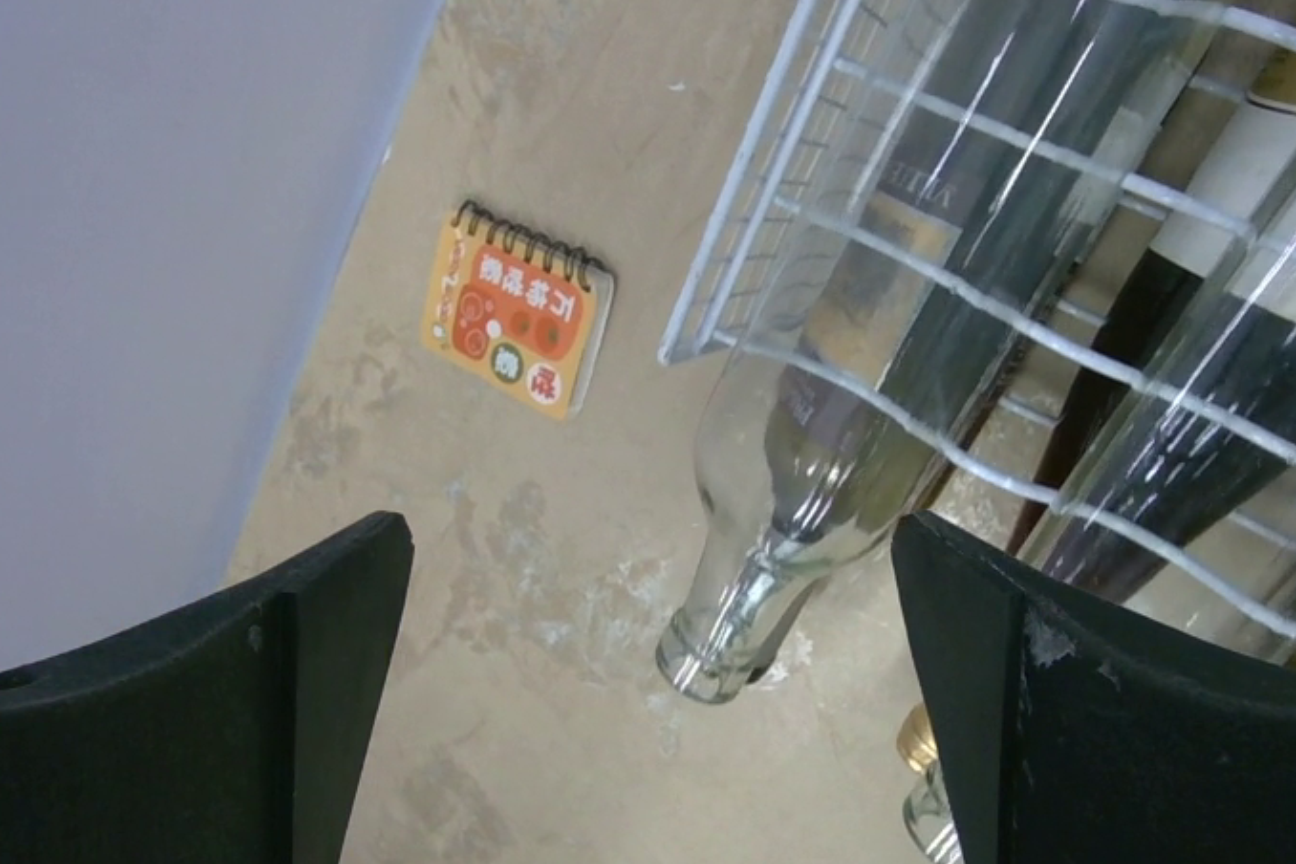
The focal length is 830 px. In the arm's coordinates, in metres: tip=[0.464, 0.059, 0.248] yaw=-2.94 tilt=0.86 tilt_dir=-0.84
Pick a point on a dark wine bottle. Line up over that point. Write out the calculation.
Dark wine bottle: pixel (1283, 346)
Where the gripper would land: (849, 435)
Gap right in the image ≈ 0.105 m
Gap up in the image ≈ 0.031 m
Image right, in the arm's axes = (cos(yaw), sin(yaw)) = (cos(-2.94), sin(-2.94)) = (-0.980, -0.200)
Image up, in the arm's axes = (-sin(yaw), cos(yaw)) = (0.200, -0.980)
Move = gap right * image right + gap up * image up = 0.105 * (-0.980, -0.200) + 0.031 * (0.200, -0.980) = (-0.097, -0.051) m
Target = tip + move = (0.464, 0.059) + (-0.097, -0.051) = (0.367, 0.008) m
Length of the move = sqrt((-0.097)^2 + (-0.051)^2) = 0.110 m
Lined up to begin with (within 0.02 m)? 0.110 >= 0.02, so no
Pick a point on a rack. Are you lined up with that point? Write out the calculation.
Rack: pixel (820, 130)
Where the gripper would land: (849, 435)
Gap right in the image ≈ -0.009 m
Gap up in the image ≈ 0.087 m
Image right, in the arm's axes = (cos(yaw), sin(yaw)) = (cos(-2.94), sin(-2.94)) = (-0.980, -0.200)
Image up, in the arm's axes = (-sin(yaw), cos(yaw)) = (0.200, -0.980)
Move = gap right * image right + gap up * image up = -0.009 * (-0.980, -0.200) + 0.087 * (0.200, -0.980) = (0.026, -0.083) m
Target = tip + move = (0.464, 0.059) + (0.026, -0.083) = (0.490, -0.024) m
Length of the move = sqrt(0.026^2 + (-0.083)^2) = 0.087 m
Lined up (within 0.02 m)? 0.087 >= 0.02, so no
